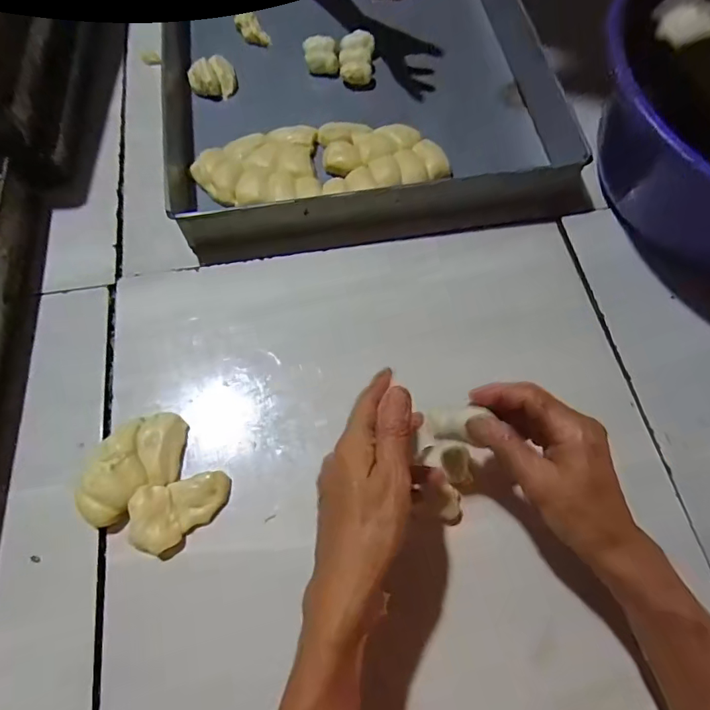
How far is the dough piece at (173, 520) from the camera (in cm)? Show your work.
Opposite edges: (127, 523), (228, 500)
Real size ~ 8.8 cm
Apparent size = sqrt((228 - 127)**2 + (523 - 500)**2) = 104 px
Focal length ~ 470 px
Distance = focal length * real size / apparent size = 470 * 8.8 / 104 = 39.8 cm
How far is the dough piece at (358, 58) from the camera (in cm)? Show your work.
Opposite edges: (357, 29), (354, 87)
Real size ~ 7.8 cm
Apparent size = sqrt((357 - 354)**2 + (87 - 29)**2) = 58 px
Distance = focal length * real size / apparent size = 470 * 7.8 / 58 = 63.2 cm
